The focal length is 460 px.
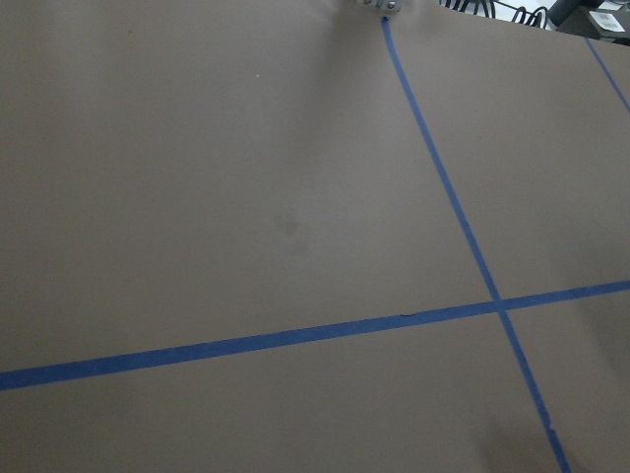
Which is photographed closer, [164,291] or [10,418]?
[10,418]

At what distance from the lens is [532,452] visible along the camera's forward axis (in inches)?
13.98

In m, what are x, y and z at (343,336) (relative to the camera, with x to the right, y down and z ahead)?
(0.021, 0.073, 0.341)

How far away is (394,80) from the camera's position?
496 mm

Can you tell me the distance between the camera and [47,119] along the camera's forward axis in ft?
1.091

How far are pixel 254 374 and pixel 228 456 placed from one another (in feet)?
0.168

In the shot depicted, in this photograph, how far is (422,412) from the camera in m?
0.337

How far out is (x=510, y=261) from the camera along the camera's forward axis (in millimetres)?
438

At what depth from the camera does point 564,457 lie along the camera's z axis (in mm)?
363

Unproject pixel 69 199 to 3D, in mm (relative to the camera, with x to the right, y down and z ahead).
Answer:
(-168, -27, 313)

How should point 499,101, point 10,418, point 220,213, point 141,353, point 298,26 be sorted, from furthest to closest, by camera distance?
1. point 499,101
2. point 298,26
3. point 220,213
4. point 141,353
5. point 10,418

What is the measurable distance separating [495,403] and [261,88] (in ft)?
1.105

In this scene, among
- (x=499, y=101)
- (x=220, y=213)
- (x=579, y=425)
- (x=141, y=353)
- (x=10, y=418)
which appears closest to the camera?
(x=10, y=418)

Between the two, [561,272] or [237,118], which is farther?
[561,272]

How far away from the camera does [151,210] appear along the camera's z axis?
0.330 meters

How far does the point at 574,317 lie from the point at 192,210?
1.199 feet

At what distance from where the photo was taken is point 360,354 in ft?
1.115

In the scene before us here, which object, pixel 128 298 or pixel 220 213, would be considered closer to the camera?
pixel 128 298

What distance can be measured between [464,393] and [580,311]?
0.564 ft

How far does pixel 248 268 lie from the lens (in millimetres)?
338

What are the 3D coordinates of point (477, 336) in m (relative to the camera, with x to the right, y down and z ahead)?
(0.137, 0.083, 0.386)

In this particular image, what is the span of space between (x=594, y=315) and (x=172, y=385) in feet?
1.304

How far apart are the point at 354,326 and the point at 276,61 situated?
266mm
